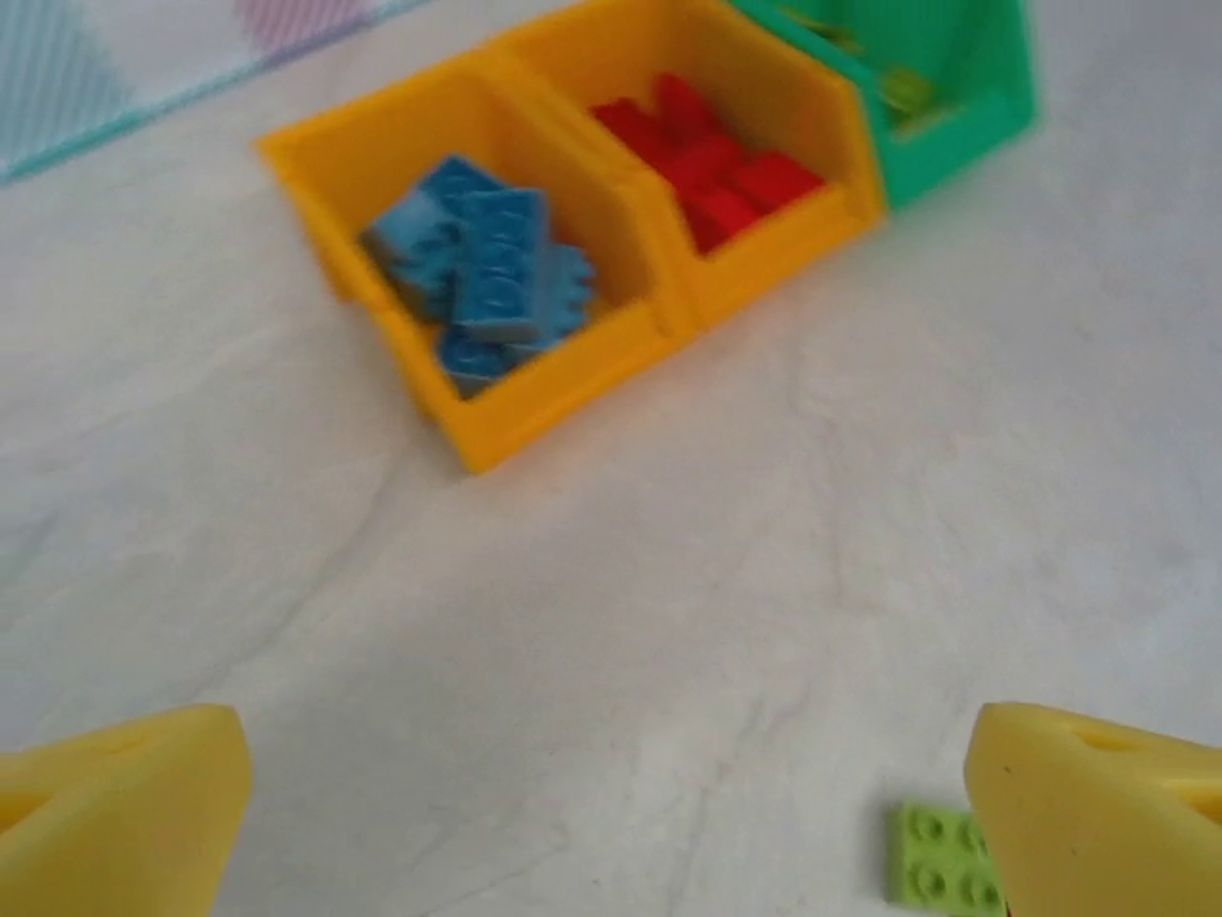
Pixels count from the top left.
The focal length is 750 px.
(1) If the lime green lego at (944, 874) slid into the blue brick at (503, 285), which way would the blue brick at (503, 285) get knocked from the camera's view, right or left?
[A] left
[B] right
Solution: A
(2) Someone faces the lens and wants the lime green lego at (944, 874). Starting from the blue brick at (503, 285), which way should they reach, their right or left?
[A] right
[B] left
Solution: B
